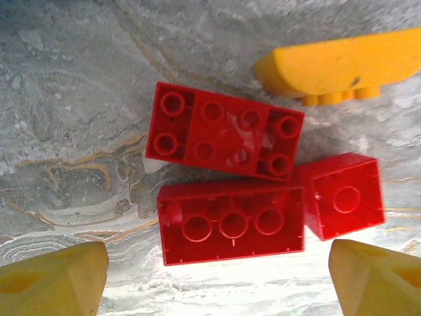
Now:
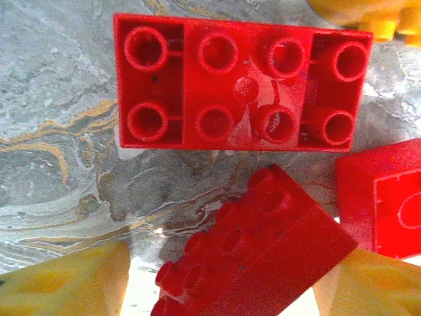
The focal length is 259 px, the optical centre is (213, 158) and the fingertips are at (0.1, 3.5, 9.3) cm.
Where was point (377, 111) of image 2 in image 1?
[320, 135]
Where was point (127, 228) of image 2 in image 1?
[149, 223]
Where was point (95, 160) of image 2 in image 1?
[128, 174]
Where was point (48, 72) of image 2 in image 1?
[101, 118]
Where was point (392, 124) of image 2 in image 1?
[332, 143]
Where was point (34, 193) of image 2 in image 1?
[87, 199]
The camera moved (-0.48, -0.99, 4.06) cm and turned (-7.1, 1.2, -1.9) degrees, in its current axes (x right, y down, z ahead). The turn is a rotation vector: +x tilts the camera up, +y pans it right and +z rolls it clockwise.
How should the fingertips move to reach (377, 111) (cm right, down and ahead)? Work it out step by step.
Match in image 1: (320, 135)
Lens distortion: small
With the camera's turn undone = (320, 135) rotated by (7.1, -1.2, 1.9) degrees = (317, 106)
Shift in x = 317 - 377 = -60 px
Pixels from centre = 317 - 213 = 104 px
Depth = (focal length * move right - pixels from centre * move ahead) / shift = (259 * (-0.48) - 104 * 4.06) / (-60) = (-124.32 - 422.24) / (-60) = -546.56 / (-60) = 9.1 cm
Right of the camera = (x - centre x) * depth / focal length = (377 - 213) * 9.1 / 259 = 5.8 cm
Down from the camera = (y - centre y) * depth / focal length = (111 - 158) * 9.1 / 259 = -1.7 cm
From the fingertips = (right, down, depth) - fingertips = (5.8, -1.7, 9.1) - (0.1, 3.5, 9.3) = (5.7, -5.2, -0.2) cm
Between the fingers? no
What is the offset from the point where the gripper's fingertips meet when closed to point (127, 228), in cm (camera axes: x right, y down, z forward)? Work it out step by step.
Match in image 1: (149, 223)
Lens distortion: small
With the camera's turn undone = (149, 223) rotated by (7.1, -1.2, 1.9) degrees = (143, 188)
Shift in y = 188 - 228 = -40 px
Pixels from centre = 188 - 158 = 30 px
Depth = (focal length * move down - pixels from centre * move ahead) / shift = (259 * (-0.99) - 30 * 4.06) / (-40) = (-256.41 - 121.8) / (-40) = -378.21 / (-40) = 9.5 cm
Right of the camera = (x - centre x) * depth / focal length = (127 - 213) * 9.5 / 259 = -3.2 cm
Down from the camera = (y - centre y) * depth / focal length = (228 - 158) * 9.5 / 259 = 2.6 cm
From the fingertips = (right, down, depth) - fingertips = (-3.2, 2.6, 9.5) - (0.1, 3.5, 9.3) = (-3.3, -0.9, 0.2) cm
Between the fingers? maybe
